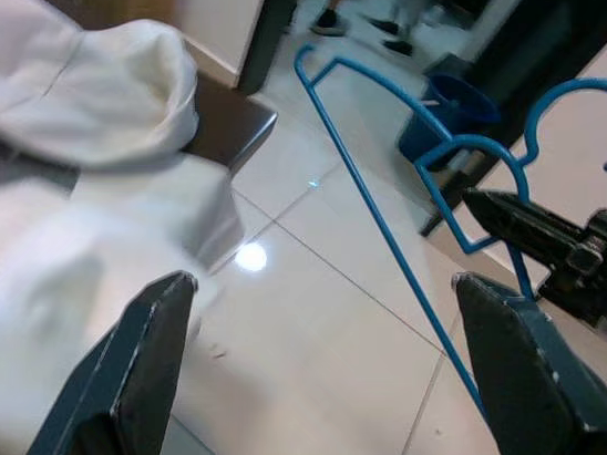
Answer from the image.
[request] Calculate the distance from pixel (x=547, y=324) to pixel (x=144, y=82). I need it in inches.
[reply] about 10.4 inches
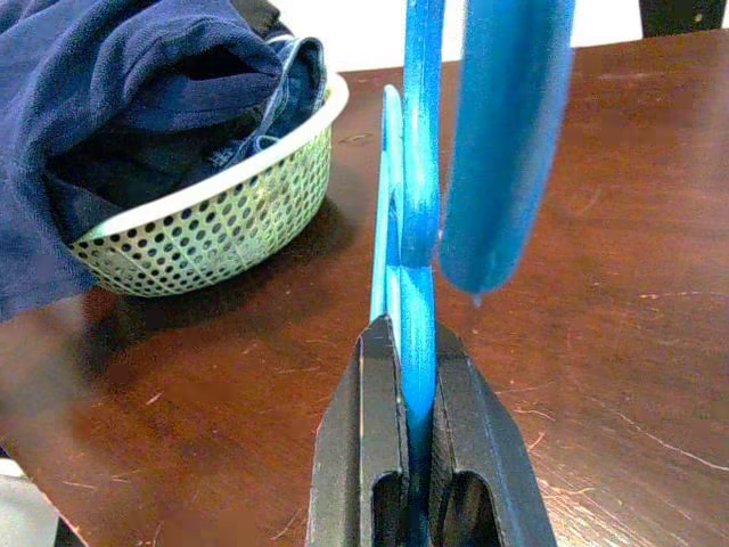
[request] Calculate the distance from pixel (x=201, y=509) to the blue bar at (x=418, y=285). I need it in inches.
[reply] about 6.8 inches
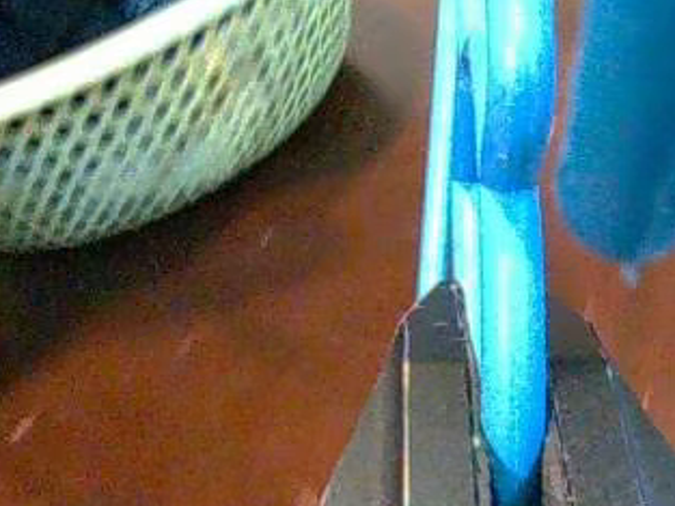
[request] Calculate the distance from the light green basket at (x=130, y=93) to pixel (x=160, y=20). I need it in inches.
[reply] about 1.1 inches
